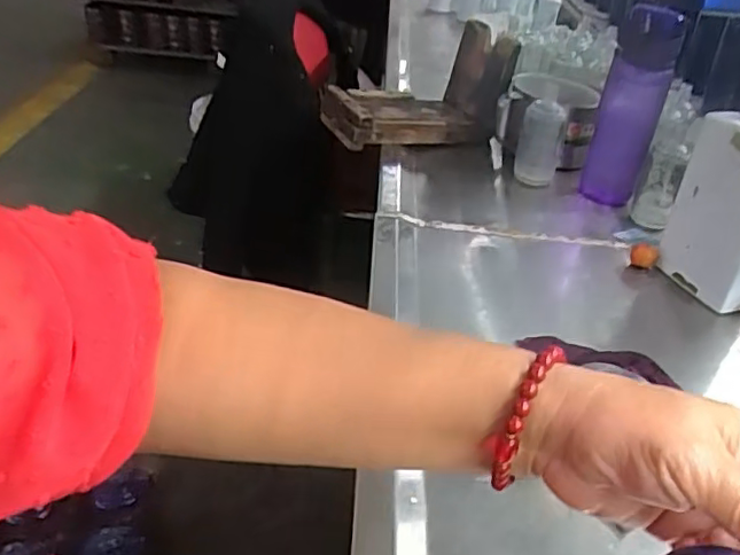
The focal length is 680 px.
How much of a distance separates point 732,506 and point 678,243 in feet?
1.679

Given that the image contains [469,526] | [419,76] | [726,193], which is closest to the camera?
[469,526]

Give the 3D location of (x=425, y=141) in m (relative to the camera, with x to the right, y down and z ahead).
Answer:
(0.079, -0.187, 0.949)

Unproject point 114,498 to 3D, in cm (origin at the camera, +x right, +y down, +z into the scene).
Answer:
(-34.7, 30.6, 97.5)

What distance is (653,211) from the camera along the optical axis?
819mm

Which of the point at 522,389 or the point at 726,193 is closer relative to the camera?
the point at 522,389

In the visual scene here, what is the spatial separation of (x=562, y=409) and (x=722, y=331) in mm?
492

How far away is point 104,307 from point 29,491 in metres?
0.078

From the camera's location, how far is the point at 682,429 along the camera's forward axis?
23.9 centimetres

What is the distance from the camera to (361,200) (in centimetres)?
144.2

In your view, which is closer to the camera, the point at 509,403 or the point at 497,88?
the point at 509,403

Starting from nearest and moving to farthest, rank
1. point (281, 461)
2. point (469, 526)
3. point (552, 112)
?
point (281, 461)
point (469, 526)
point (552, 112)

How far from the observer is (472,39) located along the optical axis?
0.995m

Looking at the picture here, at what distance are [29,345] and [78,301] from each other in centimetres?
2.3

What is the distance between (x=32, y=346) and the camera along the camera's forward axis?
0.873ft

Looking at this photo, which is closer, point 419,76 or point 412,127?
point 412,127

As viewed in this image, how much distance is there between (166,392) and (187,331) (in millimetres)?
30

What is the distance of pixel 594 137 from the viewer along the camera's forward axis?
86.6cm

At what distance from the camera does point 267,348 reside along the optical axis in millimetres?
297

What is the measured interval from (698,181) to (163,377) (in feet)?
1.812

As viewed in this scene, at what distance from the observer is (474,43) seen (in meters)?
0.995

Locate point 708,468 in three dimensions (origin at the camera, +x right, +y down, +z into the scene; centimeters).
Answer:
(12.2, 6.9, 22.5)

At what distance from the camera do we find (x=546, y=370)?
269 mm
